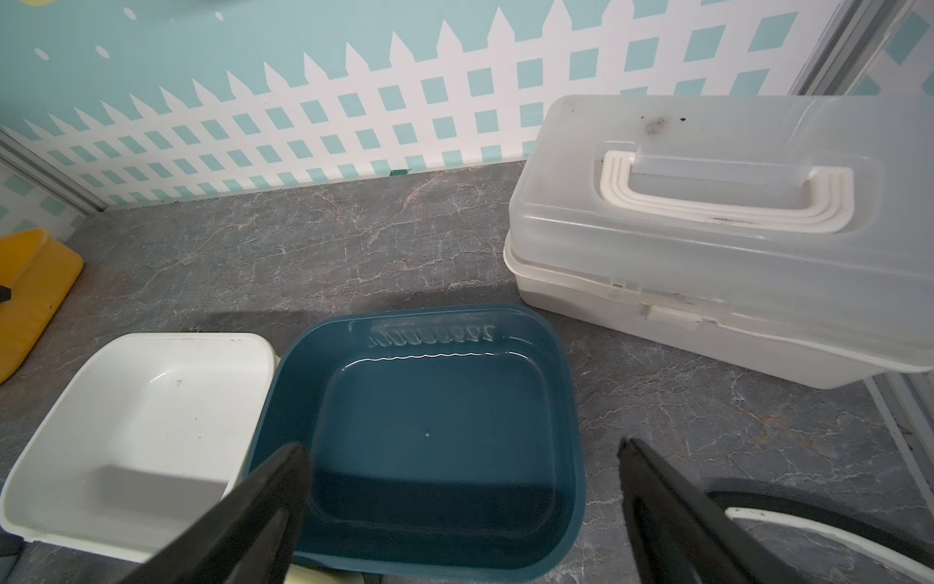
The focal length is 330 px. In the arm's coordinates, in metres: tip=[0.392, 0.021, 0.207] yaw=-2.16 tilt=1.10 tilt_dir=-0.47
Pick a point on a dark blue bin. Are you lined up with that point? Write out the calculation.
Dark blue bin: pixel (426, 402)
Spot straight below the gripper: (515, 511)
Gap right in the image ≈ -0.075 m
Gap up in the image ≈ 0.080 m
Image right, in the arm's axes = (cos(yaw), sin(yaw)) = (cos(-2.16), sin(-2.16)) = (-0.556, -0.831)
Image up, in the arm's axes = (-sin(yaw), cos(yaw)) = (0.831, -0.556)
Move = gap right × image right + gap up × image up = -0.075 × (-0.556, -0.831) + 0.080 × (0.831, -0.556) = (0.108, 0.018) m
Goal = tip + move = (0.392, 0.021) + (0.108, 0.018) = (0.500, 0.039) m
Distance to move = √(0.108² + 0.018²) = 0.109 m
Lined up (within 0.02 m)? 0.109 ≥ 0.02, so no
